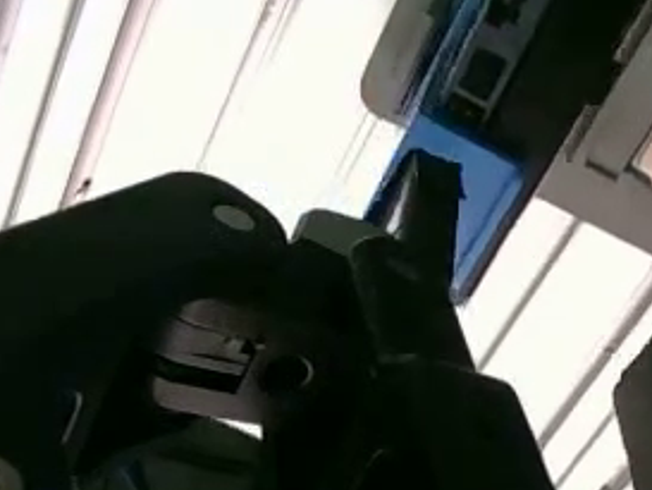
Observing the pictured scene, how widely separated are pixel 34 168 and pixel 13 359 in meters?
0.30

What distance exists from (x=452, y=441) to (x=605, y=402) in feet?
0.99

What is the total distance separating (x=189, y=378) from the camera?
4.05 inches

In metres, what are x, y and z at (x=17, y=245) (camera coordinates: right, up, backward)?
(-0.028, 0.000, -0.093)

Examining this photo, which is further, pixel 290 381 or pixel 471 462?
pixel 290 381

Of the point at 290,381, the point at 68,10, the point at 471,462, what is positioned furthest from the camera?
the point at 68,10

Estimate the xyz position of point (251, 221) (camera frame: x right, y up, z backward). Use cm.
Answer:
(-0.8, 0.2, -11.0)

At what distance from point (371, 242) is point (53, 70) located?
258mm

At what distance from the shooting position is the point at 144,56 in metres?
0.34

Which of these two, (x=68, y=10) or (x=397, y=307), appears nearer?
(x=397, y=307)

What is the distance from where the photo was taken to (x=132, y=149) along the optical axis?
356 millimetres

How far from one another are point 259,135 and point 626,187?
5.05 inches

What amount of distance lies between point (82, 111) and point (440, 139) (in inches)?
8.71

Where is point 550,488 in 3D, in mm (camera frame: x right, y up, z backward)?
(20, -21, -80)

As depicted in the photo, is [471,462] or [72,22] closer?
[471,462]

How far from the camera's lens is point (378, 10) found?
12.43 inches

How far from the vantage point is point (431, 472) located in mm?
78

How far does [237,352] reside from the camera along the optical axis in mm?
102

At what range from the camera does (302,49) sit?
1.072 feet

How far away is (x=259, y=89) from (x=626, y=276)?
0.15 metres

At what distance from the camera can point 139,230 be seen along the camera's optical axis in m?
0.10

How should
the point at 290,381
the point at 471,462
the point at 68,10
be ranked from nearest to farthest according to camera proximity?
the point at 471,462 < the point at 290,381 < the point at 68,10

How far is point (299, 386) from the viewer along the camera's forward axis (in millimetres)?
104
